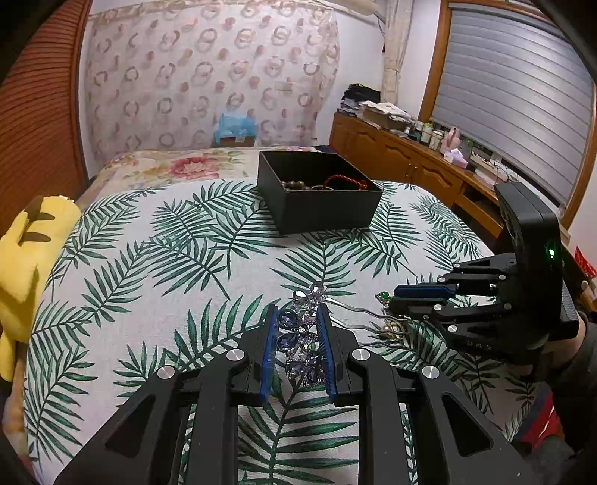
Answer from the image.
Of the two, the curtain seen at (209, 75) and the purple hair comb seen at (300, 332), which is closest to the camera?
Answer:
the purple hair comb
Less than 34 mm from the camera: is that where the point at (351, 360) is? Write 1 for yes and 0 for no.
Answer:
0
Of the two, the open black box seen at (325, 213) and the wooden cabinet seen at (403, 157), which one is farther back?
Answer:
the wooden cabinet
The point at (175, 82) and the white palm-leaf cloth seen at (179, 261): which of them is farther from the lens?
Answer:
the point at (175, 82)
What depth would a depth sensor at the camera report for the point at (367, 307)?
Answer:
approx. 202 mm
Hey, which is nearer the camera, the point at (371, 254) or the point at (416, 131)?
Answer:
the point at (371, 254)
So how far is the white palm-leaf cloth seen at (179, 261) from the purple hair comb seen at (300, 332)?
Answer:
approx. 151 mm
